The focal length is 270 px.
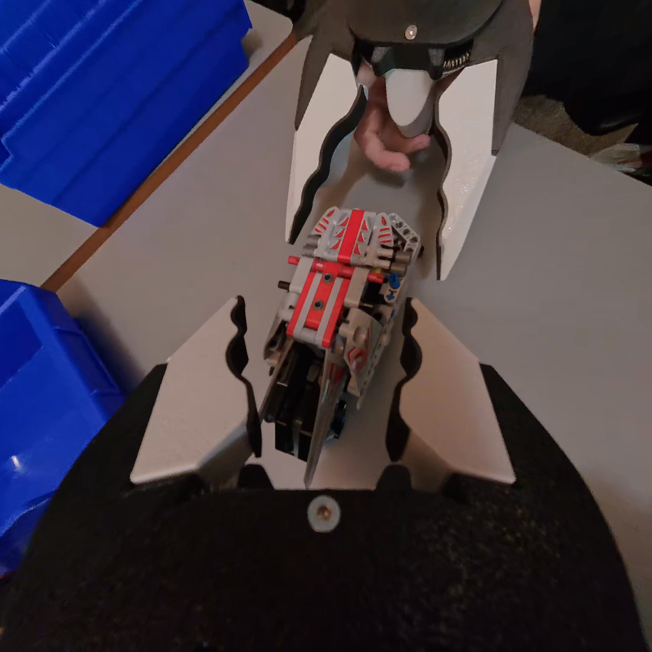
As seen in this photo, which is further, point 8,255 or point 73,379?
point 8,255

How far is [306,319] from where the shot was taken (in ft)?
0.47

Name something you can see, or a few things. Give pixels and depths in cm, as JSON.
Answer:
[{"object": "partly built lego car", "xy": [329, 317], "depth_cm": 14.1}, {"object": "grey table", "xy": [529, 282], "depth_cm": 21.0}]

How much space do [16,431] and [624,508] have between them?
509mm

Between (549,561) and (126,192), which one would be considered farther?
(126,192)

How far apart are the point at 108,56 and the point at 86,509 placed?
35.0 centimetres

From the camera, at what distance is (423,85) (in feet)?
0.50

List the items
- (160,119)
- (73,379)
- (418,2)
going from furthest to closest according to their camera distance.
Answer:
(160,119) > (73,379) > (418,2)

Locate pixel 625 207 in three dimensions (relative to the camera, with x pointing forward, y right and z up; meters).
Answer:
(0.206, 0.226, 0.089)

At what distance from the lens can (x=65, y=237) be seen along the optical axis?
0.33 meters

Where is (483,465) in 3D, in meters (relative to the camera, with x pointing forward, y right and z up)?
(0.062, 0.036, -0.032)

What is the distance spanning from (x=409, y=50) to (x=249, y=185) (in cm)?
19.3

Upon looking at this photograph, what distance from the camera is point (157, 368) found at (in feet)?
0.29

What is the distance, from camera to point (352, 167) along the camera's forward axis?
26.6 centimetres

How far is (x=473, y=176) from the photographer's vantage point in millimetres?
138

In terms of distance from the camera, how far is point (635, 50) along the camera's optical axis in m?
0.20

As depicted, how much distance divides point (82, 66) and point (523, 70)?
1.056 ft

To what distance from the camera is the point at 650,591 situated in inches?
6.22
